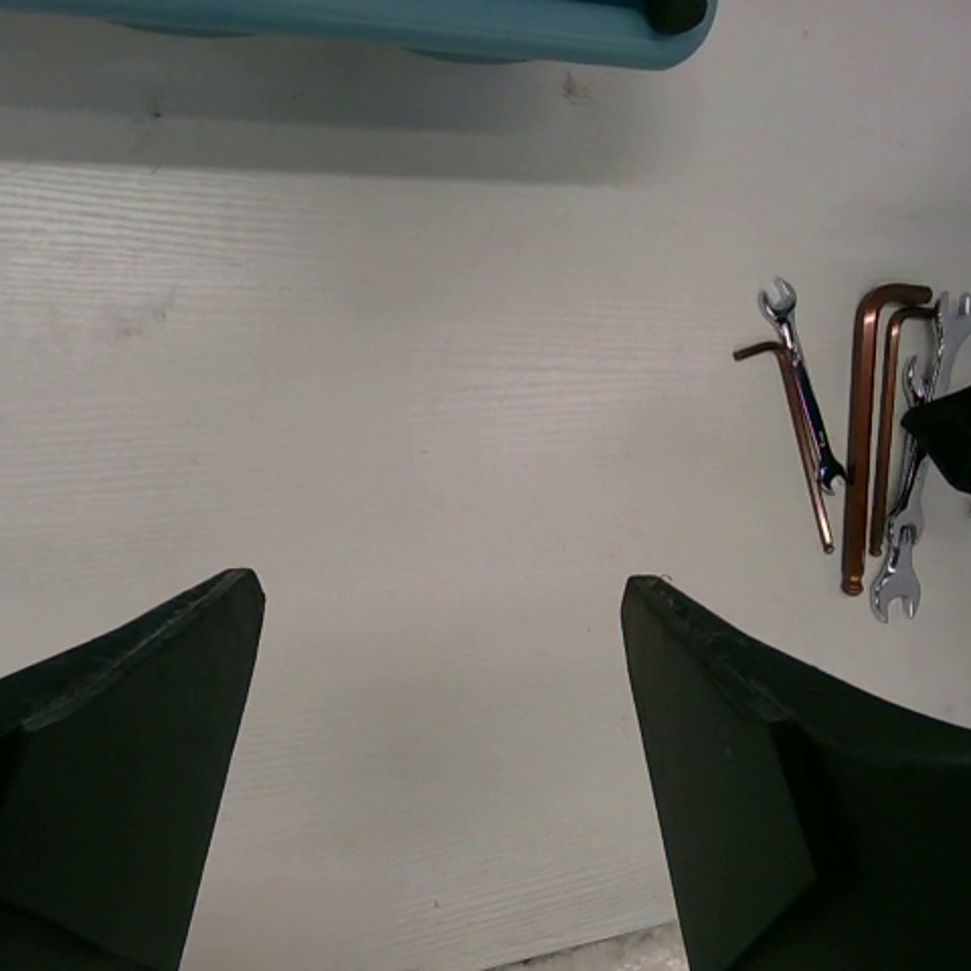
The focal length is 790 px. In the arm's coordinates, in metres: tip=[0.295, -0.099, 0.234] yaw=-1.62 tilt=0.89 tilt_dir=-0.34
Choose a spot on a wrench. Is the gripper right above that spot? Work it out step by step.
Wrench: pixel (777, 308)
Spot straight below the gripper: (299, 516)
Error right in the image ≈ 0.249 m
Error up in the image ≈ 0.107 m
Image right, in the arm's axes = (cos(yaw), sin(yaw)) = (cos(-1.62), sin(-1.62)) = (-0.049, -0.999)
Image up, in the arm's axes = (-sin(yaw), cos(yaw)) = (0.999, -0.049)
Move = error right × image right + error up × image up = 0.249 × (-0.049, -0.999) + 0.107 × (0.999, -0.049) = (0.095, -0.254) m
Target = tip + move = (0.295, -0.099) + (0.095, -0.254) = (0.390, -0.353) m
Distance to move = √(0.095² + (-0.254)²) = 0.271 m
Lined up (within 0.02 m)? 0.271 ≥ 0.02, so no
